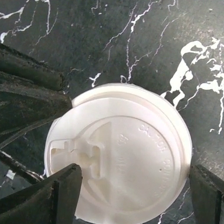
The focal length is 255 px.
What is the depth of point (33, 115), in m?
0.131
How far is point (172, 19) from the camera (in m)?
0.230
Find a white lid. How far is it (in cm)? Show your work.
Position in the image: (124, 155)
Endpoints: (78, 95), (162, 213)
Size in pixels = √((162 - 78)² + (213 - 95)²) = 145 px
Real size ≈ 8.3 cm
Depth = focal length × real size / size in pixels = 255 × 8.3 / 145 = 14.6 cm
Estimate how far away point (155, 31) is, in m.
0.234
